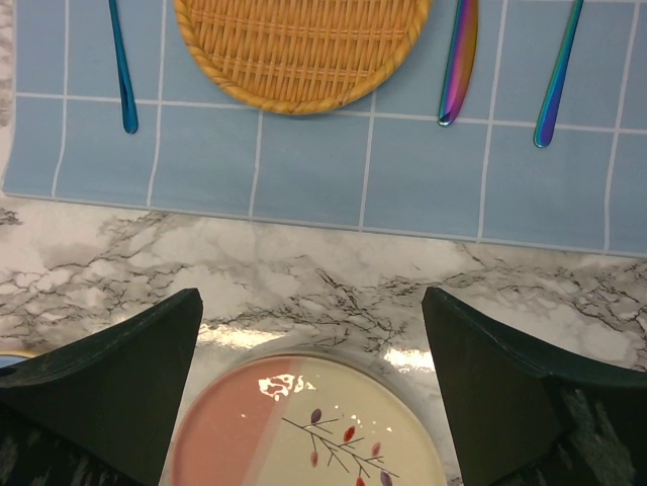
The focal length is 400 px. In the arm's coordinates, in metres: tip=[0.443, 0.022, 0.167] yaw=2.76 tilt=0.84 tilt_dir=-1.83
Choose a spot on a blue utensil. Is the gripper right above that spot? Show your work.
Blue utensil: pixel (128, 110)
Where the gripper would land: (346, 262)
Error right in the image ≈ -0.170 m
Error up in the image ≈ 0.119 m
Image right, in the arm's axes = (cos(yaw), sin(yaw)) = (cos(2.76), sin(2.76)) = (-0.928, 0.372)
Image up, in the arm's axes = (-sin(yaw), cos(yaw)) = (-0.372, -0.928)
Move = error right * image right + error up * image up = -0.170 * (-0.928, 0.372) + 0.119 * (-0.372, -0.928) = (0.113, -0.174) m
Target = tip + move = (0.443, 0.022) + (0.113, -0.174) = (0.556, -0.152) m
Distance to move = sqrt(0.113^2 + (-0.174)^2) = 0.207 m
Lined up (within 0.02 m)? 0.207 >= 0.02, so no
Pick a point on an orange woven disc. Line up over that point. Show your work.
Orange woven disc: pixel (286, 56)
Where the gripper would land: (346, 262)
Error right in the image ≈ -0.040 m
Error up in the image ≈ 0.147 m
Image right, in the arm's axes = (cos(yaw), sin(yaw)) = (cos(2.76), sin(2.76)) = (-0.928, 0.372)
Image up, in the arm's axes = (-sin(yaw), cos(yaw)) = (-0.372, -0.928)
Move = error right * image right + error up * image up = -0.040 * (-0.928, 0.372) + 0.147 * (-0.372, -0.928) = (-0.018, -0.151) m
Target = tip + move = (0.443, 0.022) + (-0.018, -0.151) = (0.425, -0.129) m
Distance to move = sqrt((-0.018)^2 + (-0.151)^2) = 0.152 m
Lined up before moving (within 0.02 m)? 0.152 >= 0.02, so no
